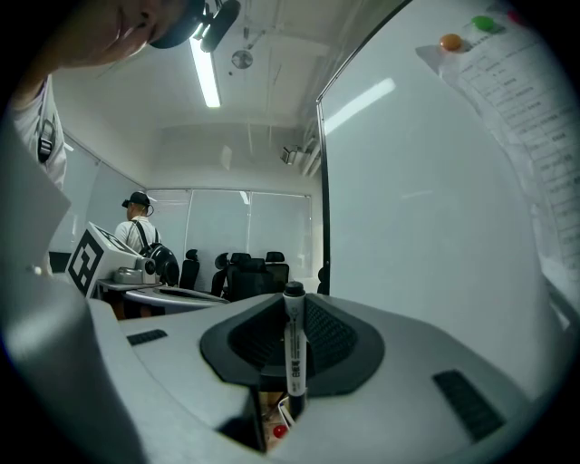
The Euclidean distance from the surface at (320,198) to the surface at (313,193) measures 0.18 m.
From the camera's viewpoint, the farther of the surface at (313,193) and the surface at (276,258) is the surface at (313,193).
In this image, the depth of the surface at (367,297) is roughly 0.16 m.
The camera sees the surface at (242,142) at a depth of 2.47 m.
